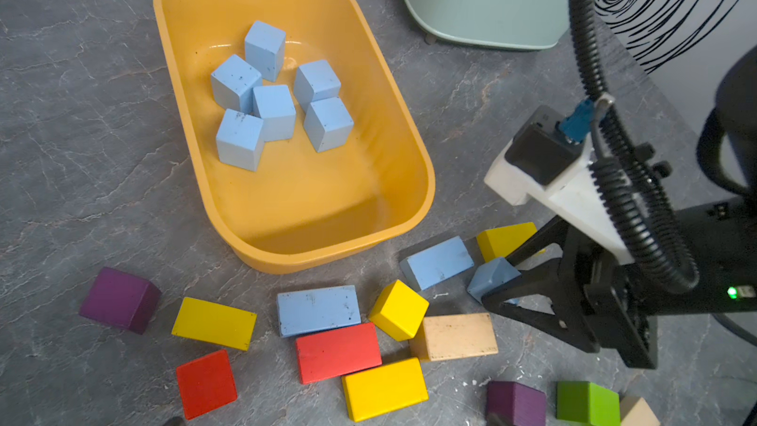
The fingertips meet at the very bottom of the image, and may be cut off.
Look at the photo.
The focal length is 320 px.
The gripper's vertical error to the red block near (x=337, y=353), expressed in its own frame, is 3.1in down.
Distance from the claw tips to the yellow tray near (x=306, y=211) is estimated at 7.6in.
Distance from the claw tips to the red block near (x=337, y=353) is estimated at 5.2in.
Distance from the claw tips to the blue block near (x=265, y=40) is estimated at 11.6in.
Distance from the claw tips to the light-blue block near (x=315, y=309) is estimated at 5.4in.
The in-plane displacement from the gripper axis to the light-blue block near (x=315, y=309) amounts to 0.6in left and 2.2in down.
